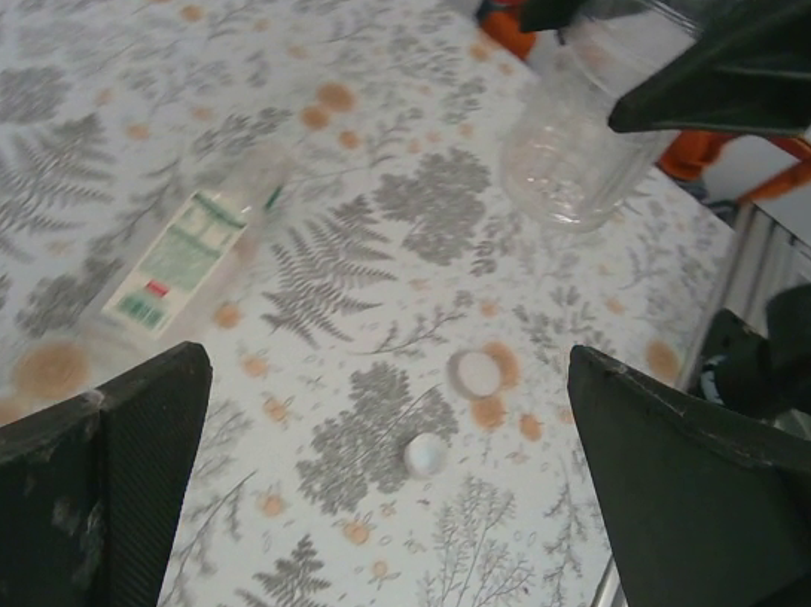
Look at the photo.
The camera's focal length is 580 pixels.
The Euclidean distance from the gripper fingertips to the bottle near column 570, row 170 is 145 millimeters.
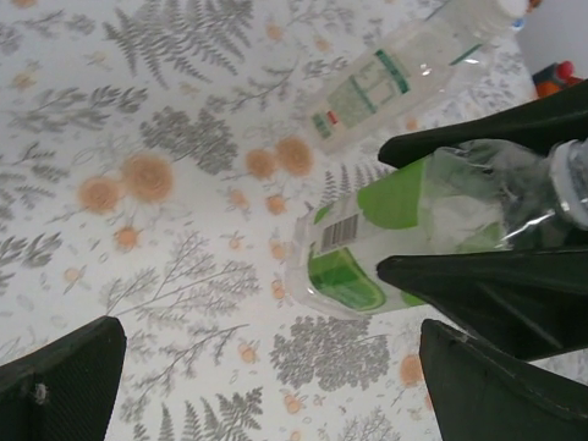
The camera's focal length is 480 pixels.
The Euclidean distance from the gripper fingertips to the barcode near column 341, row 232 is 96 millimeters.
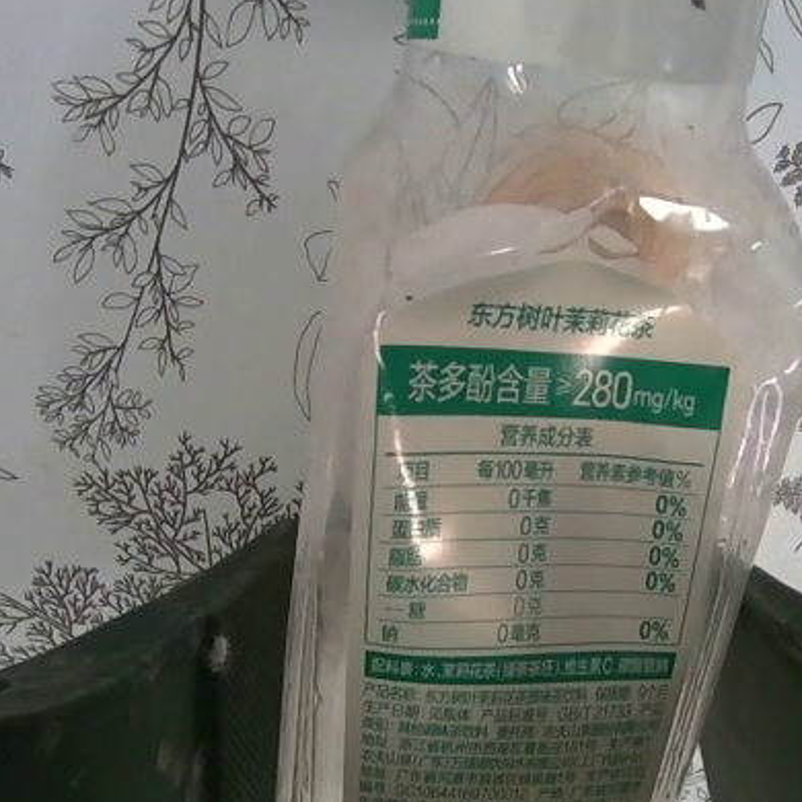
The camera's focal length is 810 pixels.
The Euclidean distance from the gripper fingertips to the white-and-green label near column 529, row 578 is 56 millimeters.
